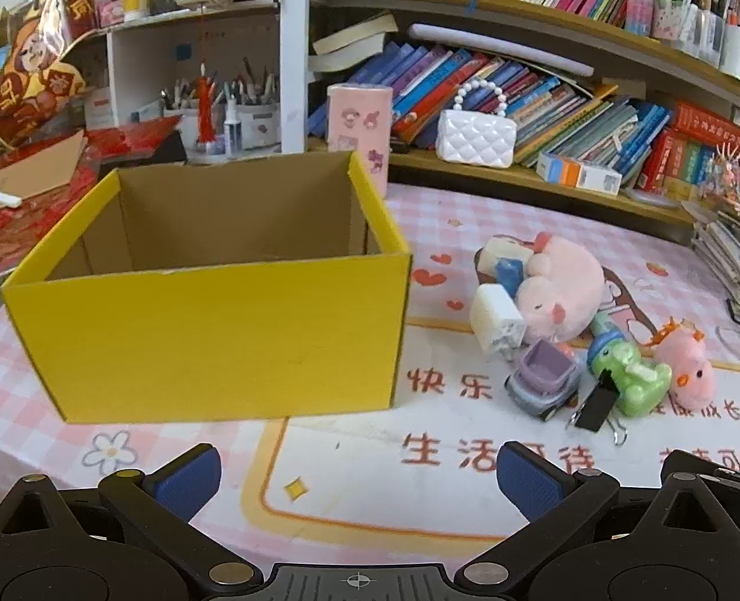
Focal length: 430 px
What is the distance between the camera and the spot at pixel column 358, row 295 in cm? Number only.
22.9

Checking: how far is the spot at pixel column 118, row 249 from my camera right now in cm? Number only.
36.2

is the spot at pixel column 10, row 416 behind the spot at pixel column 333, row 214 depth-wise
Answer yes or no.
no

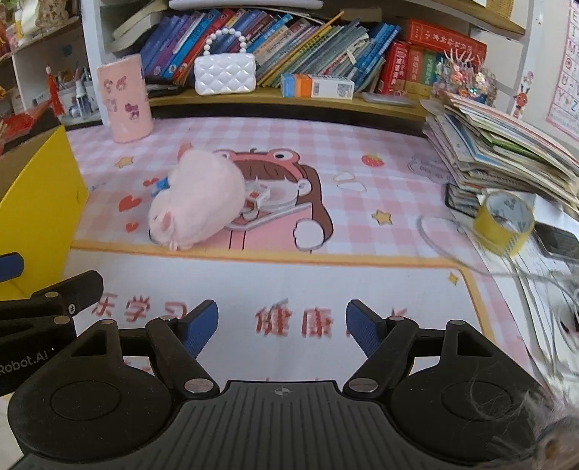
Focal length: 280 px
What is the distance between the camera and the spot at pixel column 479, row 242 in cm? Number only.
30.3

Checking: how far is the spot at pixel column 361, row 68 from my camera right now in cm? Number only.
51.2

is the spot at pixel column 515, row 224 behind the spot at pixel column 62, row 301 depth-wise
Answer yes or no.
yes

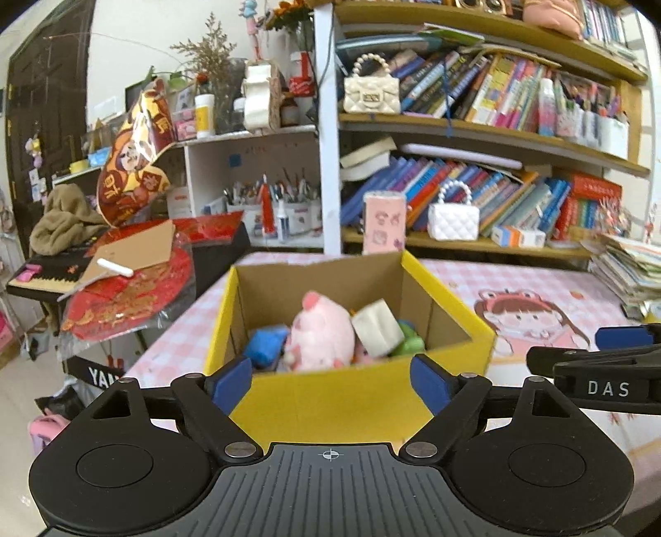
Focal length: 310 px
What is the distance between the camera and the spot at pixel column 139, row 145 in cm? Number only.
67.1

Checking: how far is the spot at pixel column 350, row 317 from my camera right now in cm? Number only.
34.0

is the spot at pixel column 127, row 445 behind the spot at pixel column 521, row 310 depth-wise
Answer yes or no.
no

